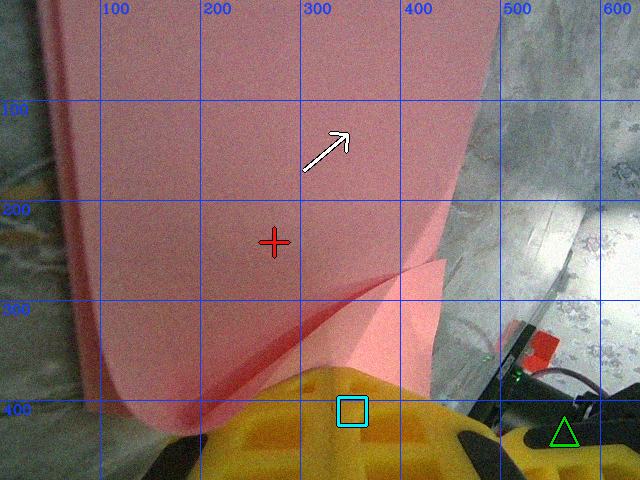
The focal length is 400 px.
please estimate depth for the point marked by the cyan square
69 millimetres

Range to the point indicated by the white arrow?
71 millimetres

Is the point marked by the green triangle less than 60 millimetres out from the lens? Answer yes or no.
no

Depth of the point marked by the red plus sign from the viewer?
66 millimetres

